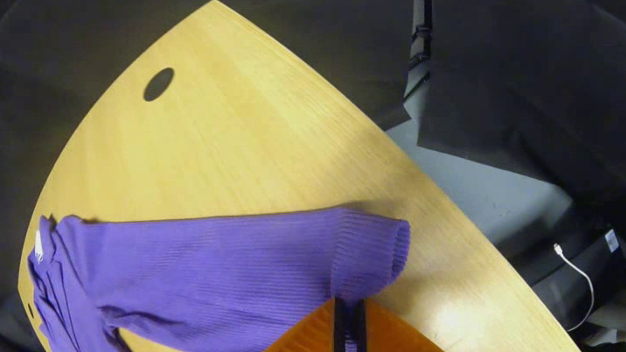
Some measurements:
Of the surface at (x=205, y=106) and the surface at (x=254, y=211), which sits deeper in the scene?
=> surface at (x=205, y=106)
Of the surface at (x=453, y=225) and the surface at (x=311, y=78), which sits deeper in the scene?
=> surface at (x=311, y=78)
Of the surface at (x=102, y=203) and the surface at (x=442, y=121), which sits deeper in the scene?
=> surface at (x=442, y=121)
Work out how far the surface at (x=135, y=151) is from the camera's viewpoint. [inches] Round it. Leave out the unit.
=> 11
